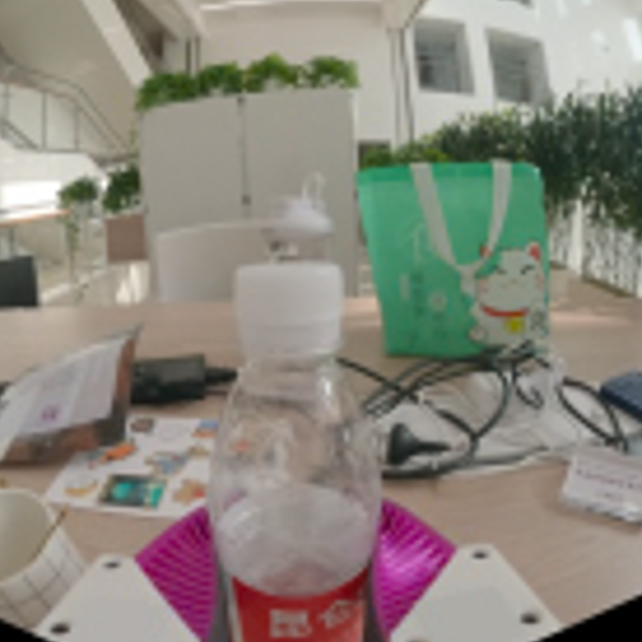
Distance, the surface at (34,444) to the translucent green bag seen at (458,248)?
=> Estimated: 51.2 cm.
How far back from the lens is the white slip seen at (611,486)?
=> Roughly 24.4 cm.
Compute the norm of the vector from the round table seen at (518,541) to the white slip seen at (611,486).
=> I'd say 10.7 cm.
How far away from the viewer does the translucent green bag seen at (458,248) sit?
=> I'd say 46.9 cm.
